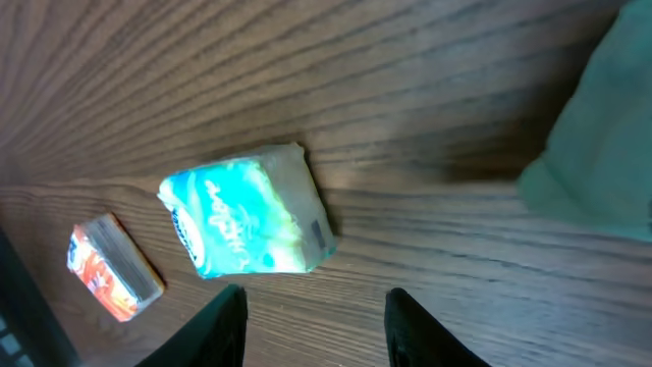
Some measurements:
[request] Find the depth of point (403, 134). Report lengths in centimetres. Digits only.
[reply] 11.6
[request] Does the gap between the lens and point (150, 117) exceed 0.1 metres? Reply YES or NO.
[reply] YES
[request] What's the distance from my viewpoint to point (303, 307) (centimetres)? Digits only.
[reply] 17.9
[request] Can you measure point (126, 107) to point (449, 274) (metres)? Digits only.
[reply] 0.193
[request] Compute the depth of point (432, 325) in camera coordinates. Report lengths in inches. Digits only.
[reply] 2.7
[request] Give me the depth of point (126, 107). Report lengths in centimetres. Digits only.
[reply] 19.2
